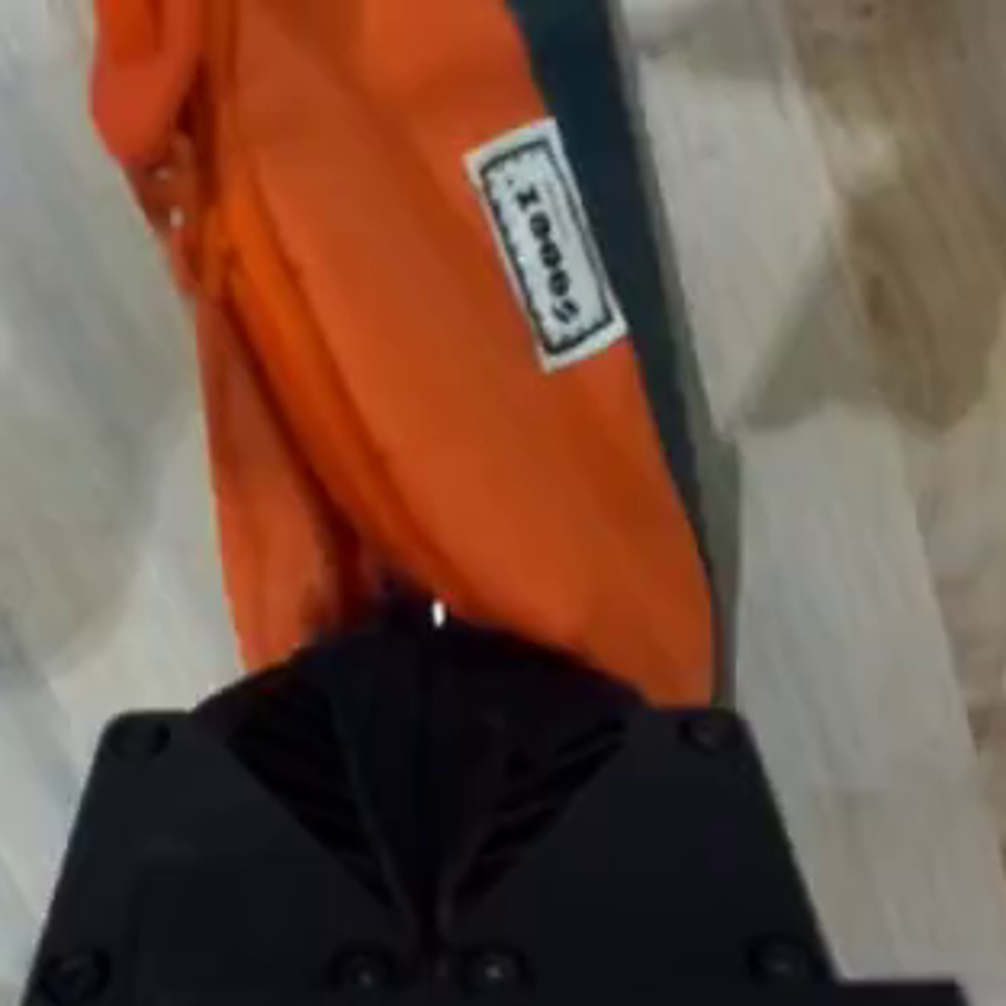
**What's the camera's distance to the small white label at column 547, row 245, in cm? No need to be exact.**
about 20 centimetres

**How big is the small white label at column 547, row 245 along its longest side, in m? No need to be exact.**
about 0.04 metres

